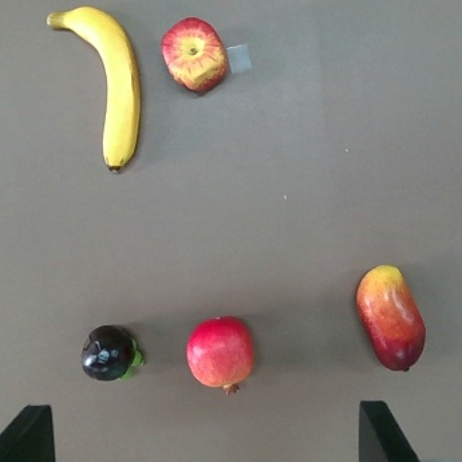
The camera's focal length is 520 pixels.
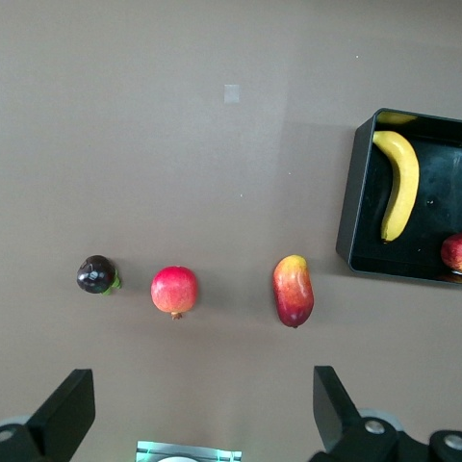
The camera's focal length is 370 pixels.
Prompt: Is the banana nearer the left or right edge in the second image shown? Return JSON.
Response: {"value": "right"}

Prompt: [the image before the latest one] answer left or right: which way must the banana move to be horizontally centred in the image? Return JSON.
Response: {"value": "right"}

